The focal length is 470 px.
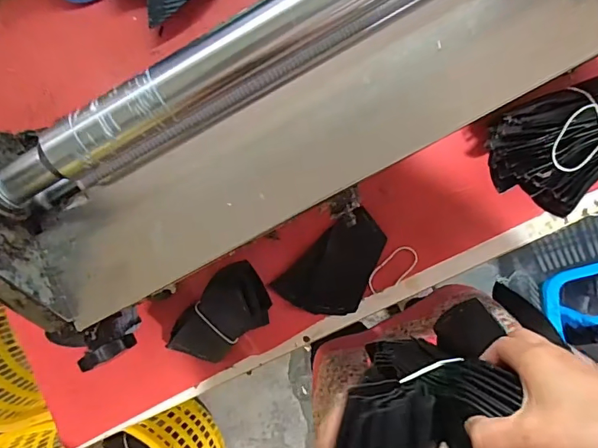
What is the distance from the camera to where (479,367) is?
12.84 inches

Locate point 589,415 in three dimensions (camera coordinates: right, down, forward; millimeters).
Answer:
(152, 100, 244)

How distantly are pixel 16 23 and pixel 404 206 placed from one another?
53.8cm

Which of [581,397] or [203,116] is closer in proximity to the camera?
[581,397]

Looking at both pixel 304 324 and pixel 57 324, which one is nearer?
pixel 57 324

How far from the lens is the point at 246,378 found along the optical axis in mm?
1297

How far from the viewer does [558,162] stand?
45.4 centimetres

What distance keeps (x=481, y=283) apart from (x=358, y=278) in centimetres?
89.3

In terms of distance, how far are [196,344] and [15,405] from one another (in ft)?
3.27

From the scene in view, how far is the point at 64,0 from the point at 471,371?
0.62m

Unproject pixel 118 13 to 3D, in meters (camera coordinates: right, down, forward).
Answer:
(-0.224, -0.262, 0.578)

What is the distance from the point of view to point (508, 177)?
476mm

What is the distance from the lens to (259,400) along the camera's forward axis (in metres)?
1.30

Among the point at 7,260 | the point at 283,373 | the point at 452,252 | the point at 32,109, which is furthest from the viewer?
the point at 283,373

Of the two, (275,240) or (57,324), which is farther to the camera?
(275,240)

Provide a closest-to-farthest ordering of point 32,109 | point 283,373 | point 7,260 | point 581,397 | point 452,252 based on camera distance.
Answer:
point 581,397 < point 7,260 < point 452,252 < point 32,109 < point 283,373

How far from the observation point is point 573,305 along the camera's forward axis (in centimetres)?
120.7

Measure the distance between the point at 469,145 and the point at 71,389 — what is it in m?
0.56

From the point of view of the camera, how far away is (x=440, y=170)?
1.709ft

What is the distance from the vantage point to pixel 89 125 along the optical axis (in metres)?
0.33

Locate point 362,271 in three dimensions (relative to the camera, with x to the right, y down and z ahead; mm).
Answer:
(73, 54, 530)

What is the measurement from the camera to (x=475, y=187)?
520 mm

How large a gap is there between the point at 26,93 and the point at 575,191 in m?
0.64
